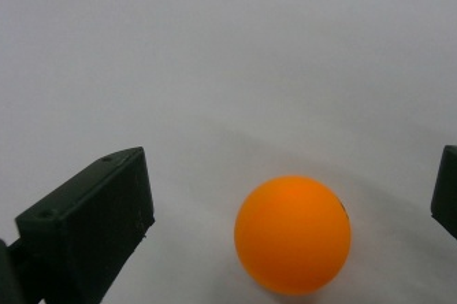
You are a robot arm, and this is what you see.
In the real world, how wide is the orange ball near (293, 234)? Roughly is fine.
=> Approximately 4 cm
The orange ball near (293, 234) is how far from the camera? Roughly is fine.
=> Approximately 9 cm
